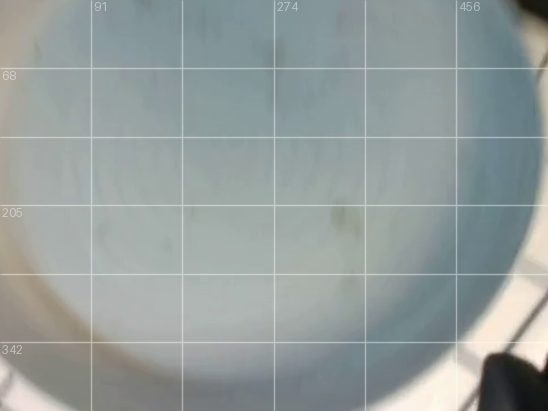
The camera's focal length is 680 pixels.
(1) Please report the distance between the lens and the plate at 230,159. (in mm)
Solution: 262 mm
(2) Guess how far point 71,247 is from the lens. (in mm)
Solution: 266 mm
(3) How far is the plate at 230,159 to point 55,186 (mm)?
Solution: 70 mm
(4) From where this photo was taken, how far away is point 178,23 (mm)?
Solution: 265 mm
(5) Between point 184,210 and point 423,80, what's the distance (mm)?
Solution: 102 mm
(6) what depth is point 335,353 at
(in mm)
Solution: 256 mm
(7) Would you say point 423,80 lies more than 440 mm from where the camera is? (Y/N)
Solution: N
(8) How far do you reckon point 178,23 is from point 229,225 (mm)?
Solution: 81 mm
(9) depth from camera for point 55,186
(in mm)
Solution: 267 mm
